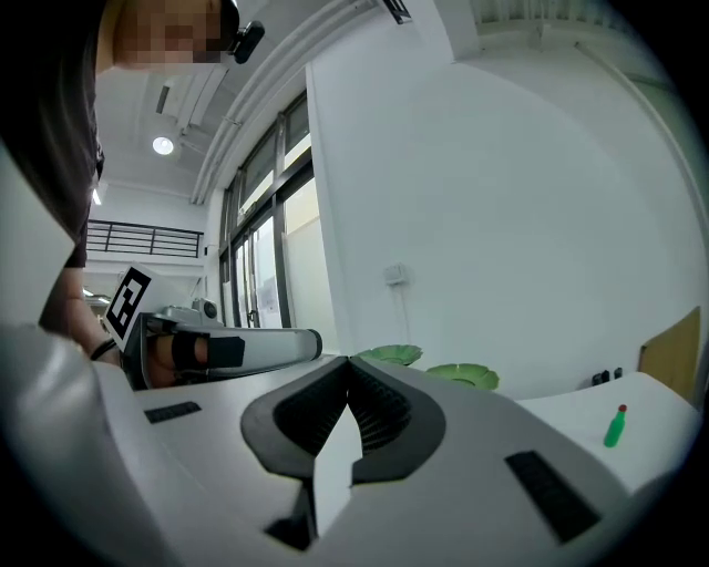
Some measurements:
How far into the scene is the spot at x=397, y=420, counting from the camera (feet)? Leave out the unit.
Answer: 0.2
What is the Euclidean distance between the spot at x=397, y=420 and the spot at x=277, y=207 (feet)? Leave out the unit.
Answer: 7.2
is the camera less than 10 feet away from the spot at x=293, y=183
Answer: yes
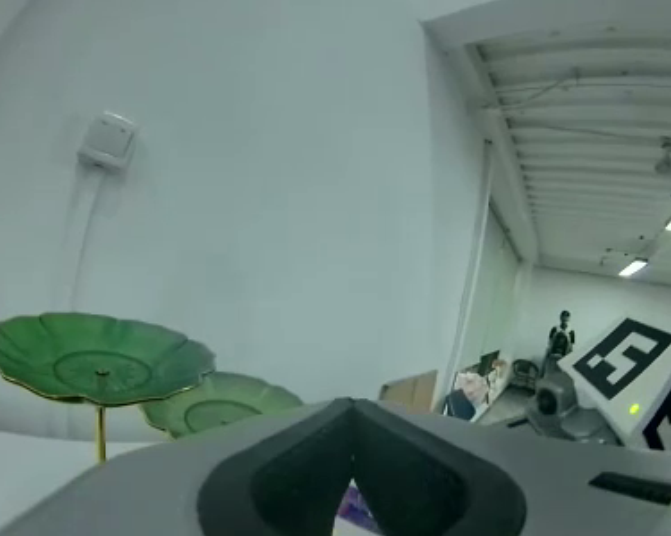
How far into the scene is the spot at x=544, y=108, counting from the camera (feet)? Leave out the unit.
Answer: 4.8
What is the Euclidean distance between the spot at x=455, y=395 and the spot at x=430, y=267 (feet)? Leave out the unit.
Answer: 3.7
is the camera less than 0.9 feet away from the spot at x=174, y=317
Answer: no
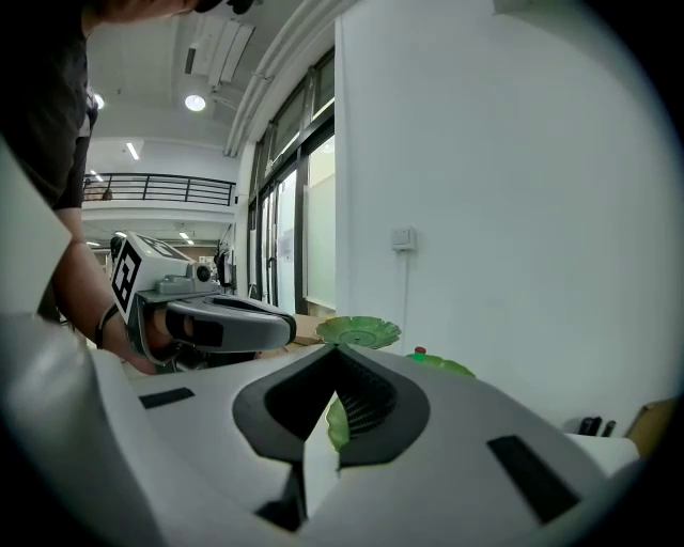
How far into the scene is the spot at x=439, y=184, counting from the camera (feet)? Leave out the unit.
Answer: 1.6
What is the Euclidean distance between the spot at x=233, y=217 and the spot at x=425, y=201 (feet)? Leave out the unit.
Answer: 16.5
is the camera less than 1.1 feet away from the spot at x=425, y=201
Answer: no
